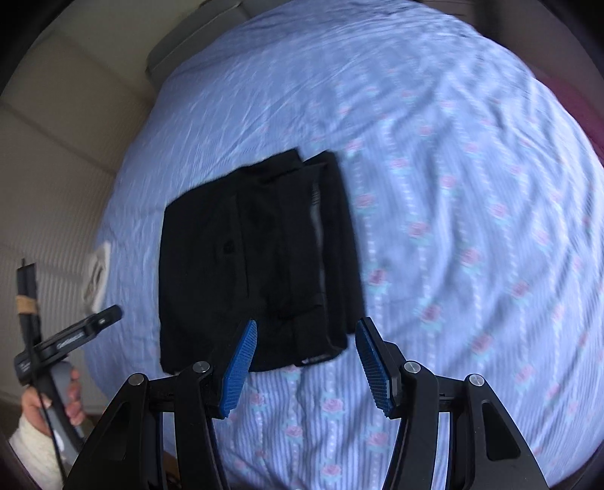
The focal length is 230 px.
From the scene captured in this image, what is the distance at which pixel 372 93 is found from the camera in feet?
0.949

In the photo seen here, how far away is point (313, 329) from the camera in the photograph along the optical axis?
21.4 cm

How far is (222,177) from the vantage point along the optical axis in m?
0.313

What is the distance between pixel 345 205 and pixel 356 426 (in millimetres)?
235

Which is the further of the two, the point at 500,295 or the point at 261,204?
the point at 261,204

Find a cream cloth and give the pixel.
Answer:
(96,275)

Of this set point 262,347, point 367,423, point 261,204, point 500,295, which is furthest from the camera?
point 261,204

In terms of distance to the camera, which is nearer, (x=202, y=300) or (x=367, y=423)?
(x=367, y=423)

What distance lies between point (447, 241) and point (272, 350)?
212mm

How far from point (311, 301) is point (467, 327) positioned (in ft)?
0.506

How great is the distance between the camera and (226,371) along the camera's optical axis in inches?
2.98

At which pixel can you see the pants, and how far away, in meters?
(261,260), 0.266 meters

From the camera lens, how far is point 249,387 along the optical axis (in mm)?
253

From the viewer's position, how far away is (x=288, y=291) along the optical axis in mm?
243

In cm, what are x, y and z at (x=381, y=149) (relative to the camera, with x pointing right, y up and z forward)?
(9.4, 13.6, 25.6)

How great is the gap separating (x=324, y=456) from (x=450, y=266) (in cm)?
24.3

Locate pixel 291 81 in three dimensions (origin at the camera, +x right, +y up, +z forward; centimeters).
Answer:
(-3.0, 38.0, 39.0)

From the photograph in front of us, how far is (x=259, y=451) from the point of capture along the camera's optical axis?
223 mm

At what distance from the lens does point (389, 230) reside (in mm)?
229
